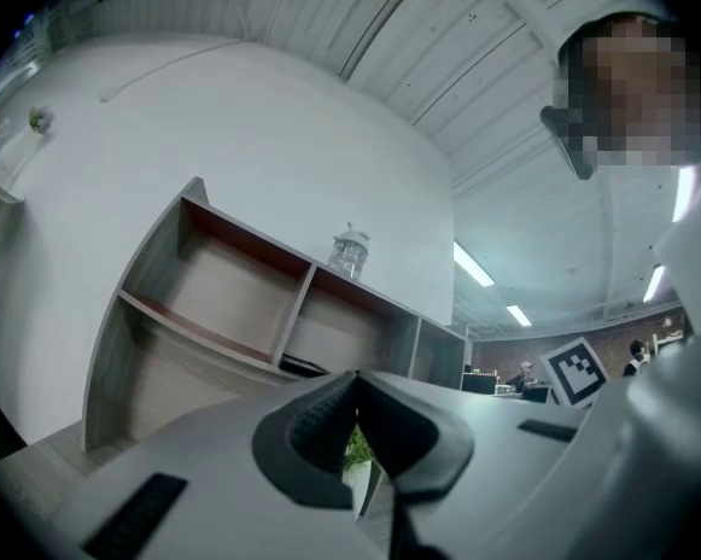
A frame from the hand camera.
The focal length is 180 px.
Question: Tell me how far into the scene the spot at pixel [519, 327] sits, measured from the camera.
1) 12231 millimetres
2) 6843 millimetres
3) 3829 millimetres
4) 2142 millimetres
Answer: 3

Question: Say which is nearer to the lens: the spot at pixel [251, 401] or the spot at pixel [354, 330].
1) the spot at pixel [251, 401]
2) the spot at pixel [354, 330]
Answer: 1

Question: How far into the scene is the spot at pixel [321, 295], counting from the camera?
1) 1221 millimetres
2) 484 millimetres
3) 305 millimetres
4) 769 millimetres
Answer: 2

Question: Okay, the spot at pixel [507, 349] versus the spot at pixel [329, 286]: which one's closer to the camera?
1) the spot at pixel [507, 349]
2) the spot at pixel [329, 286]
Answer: 2

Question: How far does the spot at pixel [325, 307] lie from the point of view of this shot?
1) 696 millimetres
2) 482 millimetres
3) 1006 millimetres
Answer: 2

